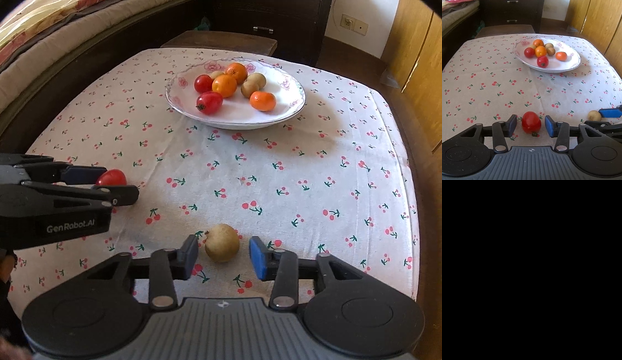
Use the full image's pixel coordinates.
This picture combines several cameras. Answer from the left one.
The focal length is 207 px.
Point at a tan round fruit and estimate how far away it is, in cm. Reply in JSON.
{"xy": [222, 243], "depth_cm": 13.5}
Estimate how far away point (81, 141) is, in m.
0.238
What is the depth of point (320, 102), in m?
0.279
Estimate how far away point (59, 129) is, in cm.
25.1
